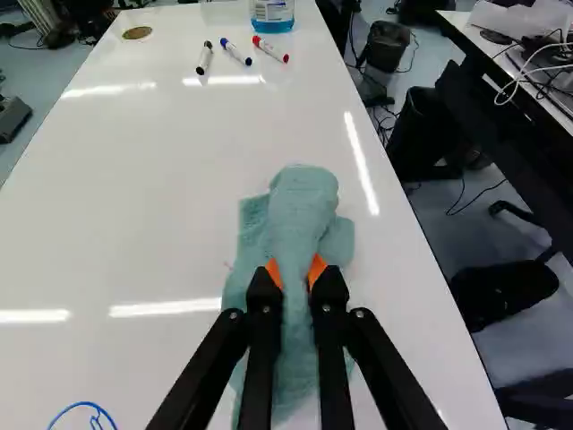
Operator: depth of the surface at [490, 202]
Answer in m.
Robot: 1.270 m
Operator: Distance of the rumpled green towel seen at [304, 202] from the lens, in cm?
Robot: 19.5 cm
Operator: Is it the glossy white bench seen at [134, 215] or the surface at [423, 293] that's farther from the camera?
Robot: The glossy white bench seen at [134, 215]
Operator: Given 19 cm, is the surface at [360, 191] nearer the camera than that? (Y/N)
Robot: N
